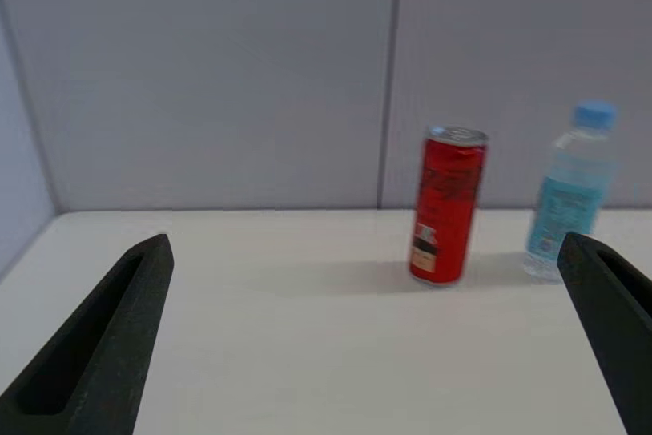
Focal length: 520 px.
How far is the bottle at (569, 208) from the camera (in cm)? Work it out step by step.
True span ≈ 17.8 cm
Edge pixels: (549, 279), (600, 101)
Span in pixels = √((600 − 549)² + (279 − 101)²) = 185 px
Distance = focal length × true span / span in pixels = 520 × 17.8 / 185 = 50.0 cm
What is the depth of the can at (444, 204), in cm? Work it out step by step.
True span ≈ 5.3 cm
Edge pixels: (417, 199), (474, 210)
Span in pixels = √((474 − 417)² + (210 − 199)²) = 58 px
Distance = focal length × true span / span in pixels = 520 × 5.3 / 58 = 47.5 cm
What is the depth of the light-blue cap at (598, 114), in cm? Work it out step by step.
True span ≈ 3.5 cm
Edge pixels: (574, 111), (615, 117)
Span in pixels = √((615 − 574)² + (117 − 111)²) = 41 px
Distance = focal length × true span / span in pixels = 520 × 3.5 / 41 = 44.4 cm
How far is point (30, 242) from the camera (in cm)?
58.1
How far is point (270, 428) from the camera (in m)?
0.369
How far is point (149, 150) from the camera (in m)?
0.612
